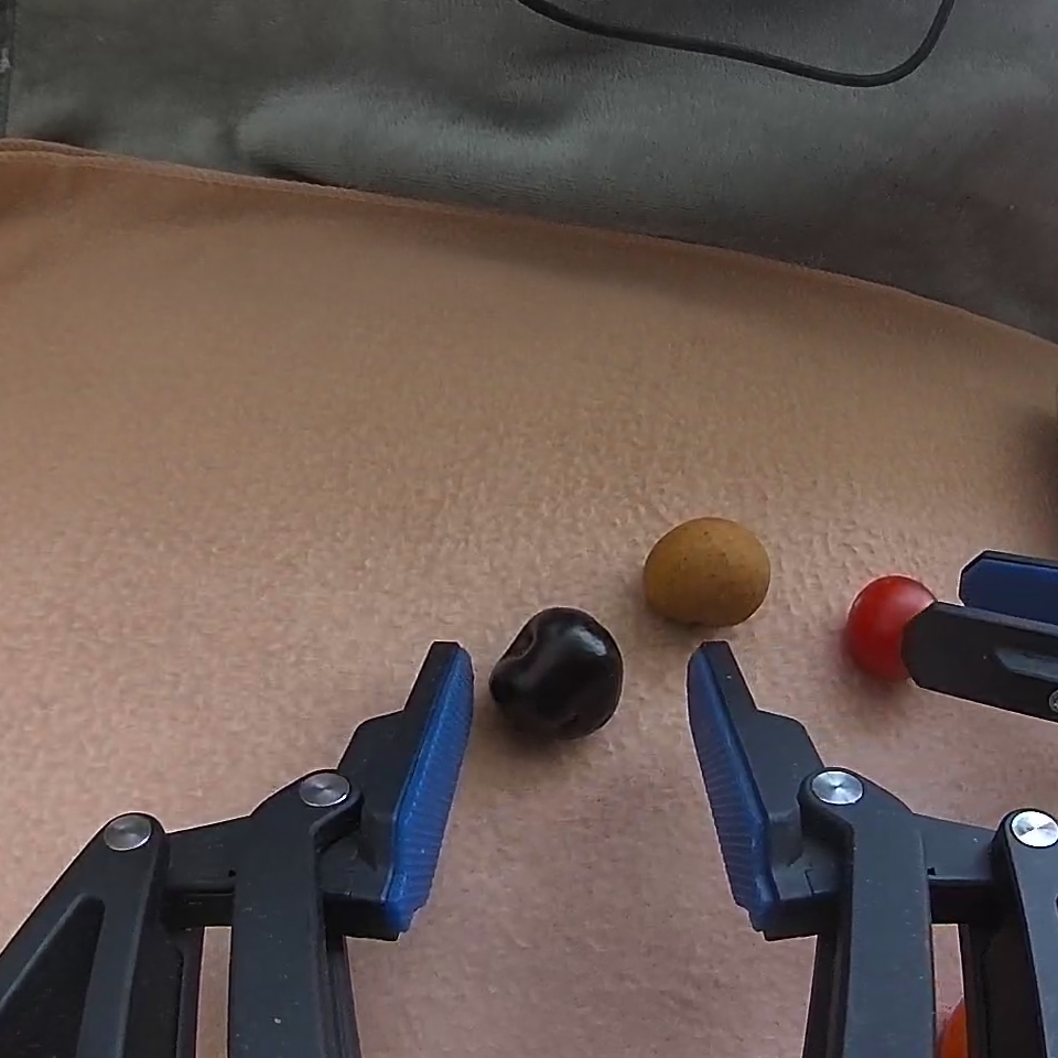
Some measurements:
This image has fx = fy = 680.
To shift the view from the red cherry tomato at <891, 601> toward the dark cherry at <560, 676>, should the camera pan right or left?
left
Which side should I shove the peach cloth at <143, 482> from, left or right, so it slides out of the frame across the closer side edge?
right
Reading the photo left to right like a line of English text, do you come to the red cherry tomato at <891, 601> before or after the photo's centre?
after
